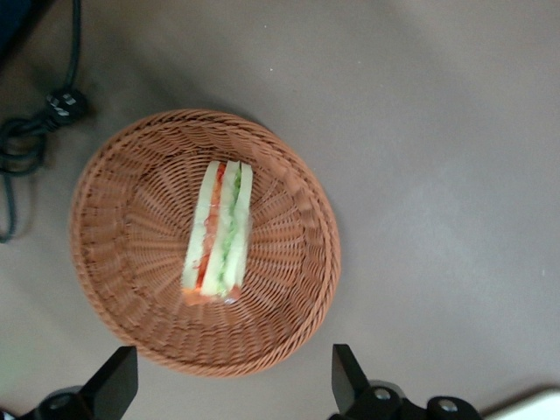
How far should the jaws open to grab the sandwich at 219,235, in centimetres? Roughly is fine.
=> 5 cm
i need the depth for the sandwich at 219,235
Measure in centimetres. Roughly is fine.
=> 30 cm
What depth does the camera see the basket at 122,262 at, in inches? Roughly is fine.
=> 16 in
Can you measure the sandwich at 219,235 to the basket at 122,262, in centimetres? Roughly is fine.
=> 17 cm
